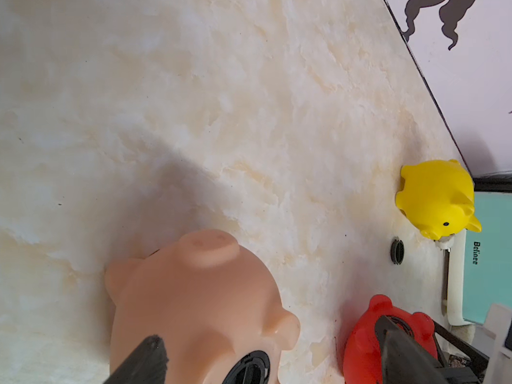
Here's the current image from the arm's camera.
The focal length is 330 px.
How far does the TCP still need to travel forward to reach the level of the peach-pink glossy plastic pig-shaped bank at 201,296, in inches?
2.4 inches

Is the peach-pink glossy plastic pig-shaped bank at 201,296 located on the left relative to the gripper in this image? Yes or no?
yes

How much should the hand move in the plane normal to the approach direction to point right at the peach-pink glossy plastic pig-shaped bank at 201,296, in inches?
1.4 inches left / 1.6 inches down

